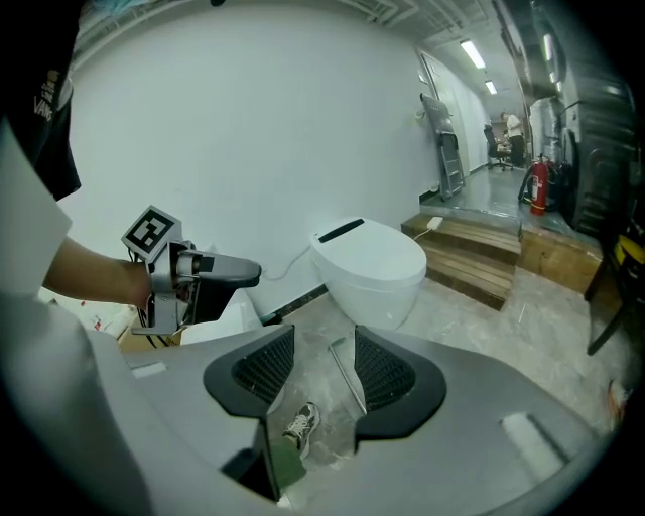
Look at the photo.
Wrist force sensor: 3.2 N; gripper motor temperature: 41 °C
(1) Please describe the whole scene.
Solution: A white toilet with a closed lid stands by a white wall on a shiny grey floor, with wooden steps leading up to a hallway. A stepladder leans on the wall and a red fire extinguisher stands on the raised floor, with a person further back. In the foreground are the dark jaws of a gripper, and at the left an arm is by a device with a black and white square marker.
(2) What depth would a depth sensor at the camera report for point <393, 266> in millimetres?
Solution: 524 mm
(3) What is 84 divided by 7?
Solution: It is 12.
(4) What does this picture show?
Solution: It shows a wide-angle view from a gripper of a room with a white toilet against a plain wall, wooden steps and a hallway beyond.
(5) Please report the distance between the lens and the handle at <346, 378>. Give it in millimetres.
Solution: 599 mm
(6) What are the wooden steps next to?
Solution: The wooden steps are next to the white toilet.
(7) How far from the camera would you say point <275, 307> is in millimetres?
Solution: 1026 mm
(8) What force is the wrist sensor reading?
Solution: The wrist force sensor reads 3.2 N.
(9) Check whether the distance from the camera to point <318, 329> is below 1700 mm.
Solution: Yes
